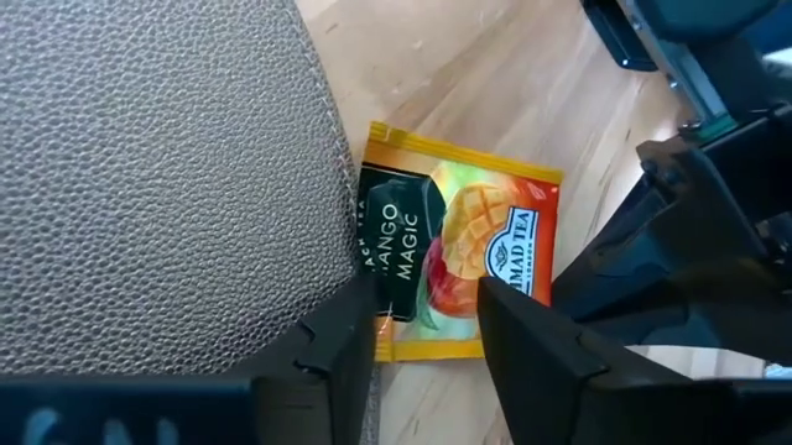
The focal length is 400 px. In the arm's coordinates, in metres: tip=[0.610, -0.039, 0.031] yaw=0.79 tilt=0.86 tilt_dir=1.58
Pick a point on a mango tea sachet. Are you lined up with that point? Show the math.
Mango tea sachet: at (459, 256)
Where the gripper would land if it went straight down: (430, 295)
Gap right in the image ≈ 0.009 m
Gap up in the image ≈ 0.011 m
Image right, in the arm's axes = (cos(yaw), sin(yaw)) = (cos(0.79), sin(0.79)) = (0.704, 0.710)
Image up, in the arm's axes = (-sin(yaw), cos(yaw)) = (-0.710, 0.704)
Move = gap right · image right + gap up · image up = 0.009 · (0.704, 0.710) + 0.011 · (-0.710, 0.704) = (-0.001, 0.014) m
Target = tip + move = (0.610, -0.039) + (-0.001, 0.014) = (0.609, -0.025) m
Length of the move = √((-0.001)² + 0.014²) = 0.014 m
Lined up (within 0.02 m)? 0.014 < 0.02, so yes
